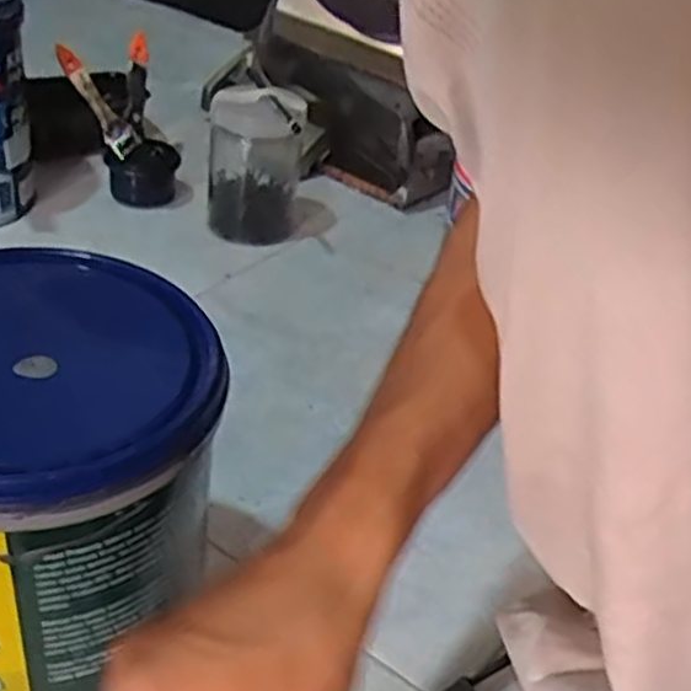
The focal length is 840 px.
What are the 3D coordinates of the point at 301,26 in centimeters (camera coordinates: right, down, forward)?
(-4.9, -32.0, 91.0)

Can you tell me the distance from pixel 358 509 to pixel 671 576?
3.98 inches

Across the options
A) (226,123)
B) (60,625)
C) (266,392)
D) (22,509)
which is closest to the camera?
(22,509)

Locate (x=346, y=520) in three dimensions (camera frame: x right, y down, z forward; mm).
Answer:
(0, 61, 293)

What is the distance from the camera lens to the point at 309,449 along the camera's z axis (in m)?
0.628

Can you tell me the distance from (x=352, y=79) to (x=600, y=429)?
28.87 inches

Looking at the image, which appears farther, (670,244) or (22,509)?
(22,509)

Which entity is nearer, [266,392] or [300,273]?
[266,392]

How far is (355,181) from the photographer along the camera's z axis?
1002 mm

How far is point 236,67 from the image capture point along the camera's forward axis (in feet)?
3.532

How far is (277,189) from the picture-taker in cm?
89.1

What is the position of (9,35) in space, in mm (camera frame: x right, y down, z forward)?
(-295, -270, 745)

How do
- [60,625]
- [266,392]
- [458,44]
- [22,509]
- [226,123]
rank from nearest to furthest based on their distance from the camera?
[458,44]
[22,509]
[60,625]
[266,392]
[226,123]

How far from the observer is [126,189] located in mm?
890

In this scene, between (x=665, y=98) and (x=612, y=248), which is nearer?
(x=665, y=98)

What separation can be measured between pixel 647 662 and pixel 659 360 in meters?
0.128

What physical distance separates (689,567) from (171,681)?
170mm

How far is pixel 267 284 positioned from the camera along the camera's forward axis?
81.6cm

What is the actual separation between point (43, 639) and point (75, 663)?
25 millimetres

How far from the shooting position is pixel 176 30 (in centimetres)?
137.8

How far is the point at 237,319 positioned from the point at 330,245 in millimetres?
175

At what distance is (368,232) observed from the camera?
0.923m

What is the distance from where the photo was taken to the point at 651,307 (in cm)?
21.9
